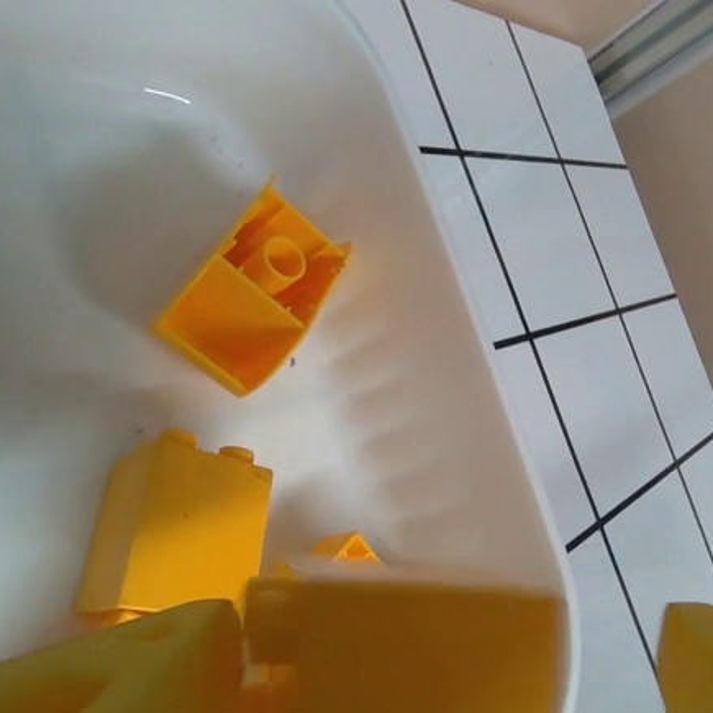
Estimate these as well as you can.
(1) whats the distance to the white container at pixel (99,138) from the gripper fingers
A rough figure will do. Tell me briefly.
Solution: Close to 181mm.
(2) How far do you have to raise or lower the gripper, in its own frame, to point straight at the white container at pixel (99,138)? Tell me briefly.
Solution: The gripper should go 56mm up.
